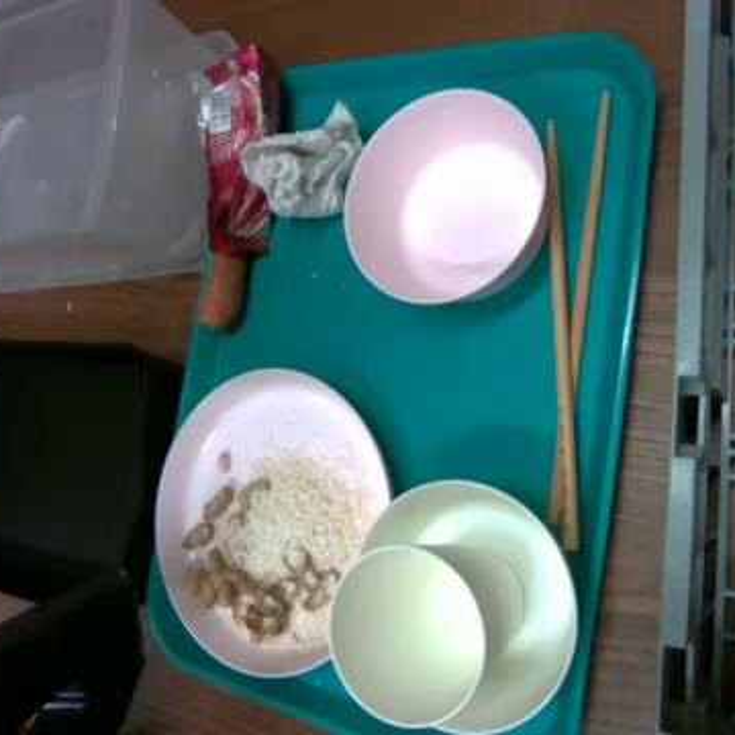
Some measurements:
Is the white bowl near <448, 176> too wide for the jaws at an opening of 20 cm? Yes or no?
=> No
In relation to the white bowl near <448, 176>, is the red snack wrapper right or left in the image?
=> left
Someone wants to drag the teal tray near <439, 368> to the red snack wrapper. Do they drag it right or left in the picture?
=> left
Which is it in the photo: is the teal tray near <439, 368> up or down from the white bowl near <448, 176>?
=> down
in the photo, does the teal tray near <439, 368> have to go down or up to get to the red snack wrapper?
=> up
